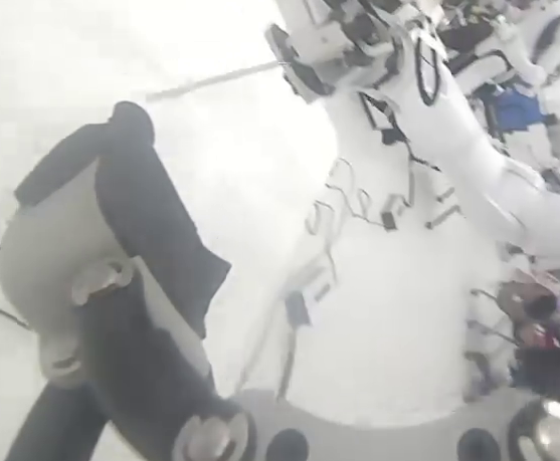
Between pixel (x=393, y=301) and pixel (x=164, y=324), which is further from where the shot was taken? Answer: Pixel (x=393, y=301)
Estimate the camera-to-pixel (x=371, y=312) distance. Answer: Around 2.427 m
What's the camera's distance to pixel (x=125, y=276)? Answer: Around 0.091 m
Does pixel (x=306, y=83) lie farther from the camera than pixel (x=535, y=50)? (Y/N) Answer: N
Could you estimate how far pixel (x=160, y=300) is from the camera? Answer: Around 0.094 m
